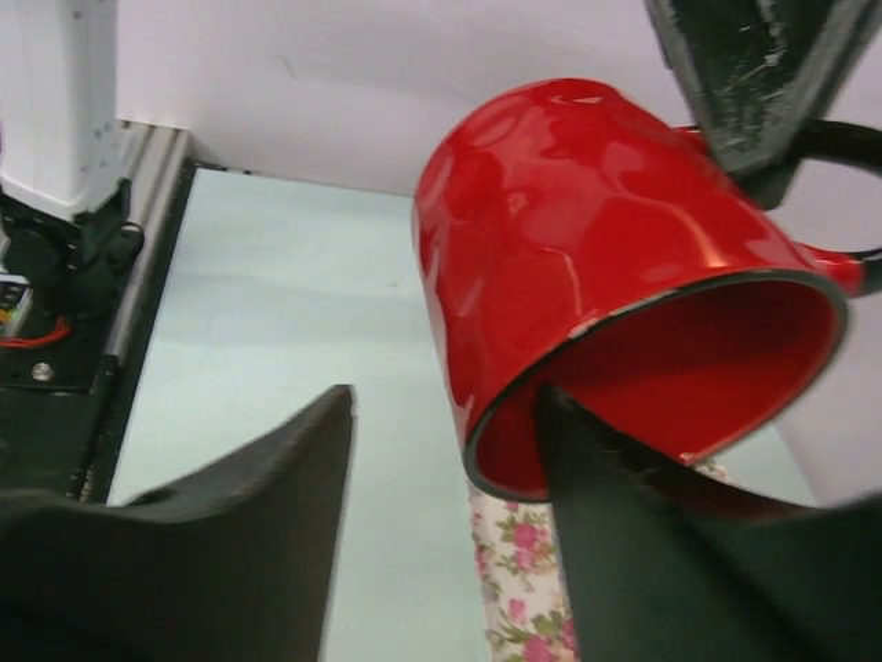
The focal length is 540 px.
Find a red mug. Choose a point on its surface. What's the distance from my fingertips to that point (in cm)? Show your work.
Where the fingertips would meet: pixel (442, 395), depth ≈ 14.9 cm
Red mug: pixel (598, 265), depth ≈ 9.7 cm
Ahead = object depth - fingertip depth = 9.7 - 14.9 = -5.2 cm
Right of the fingertips ≈ 2.8 cm
Down from the fingertips ≈ -2.9 cm
Total distance = √(ahead² + right² + down²) = √((-5.2)² + 2.8² + (-2.9)²) = 6.6 cm
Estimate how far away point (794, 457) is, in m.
0.625
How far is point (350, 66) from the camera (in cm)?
66.8
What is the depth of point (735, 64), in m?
0.138
